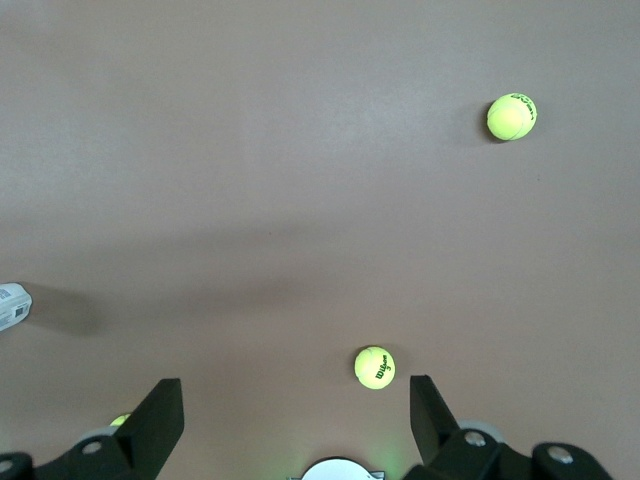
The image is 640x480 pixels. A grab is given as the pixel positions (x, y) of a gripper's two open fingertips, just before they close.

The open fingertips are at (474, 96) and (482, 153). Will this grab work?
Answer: No

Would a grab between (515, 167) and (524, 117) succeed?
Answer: No

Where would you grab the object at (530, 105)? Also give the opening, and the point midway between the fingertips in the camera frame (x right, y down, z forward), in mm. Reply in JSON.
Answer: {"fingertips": [[504, 88], [512, 146]], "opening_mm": 85, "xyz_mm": [278, -184, 574]}

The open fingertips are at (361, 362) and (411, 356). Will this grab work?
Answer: No

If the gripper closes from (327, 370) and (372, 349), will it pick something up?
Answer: No

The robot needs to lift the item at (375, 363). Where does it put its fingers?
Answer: [[349, 370], [398, 360]]

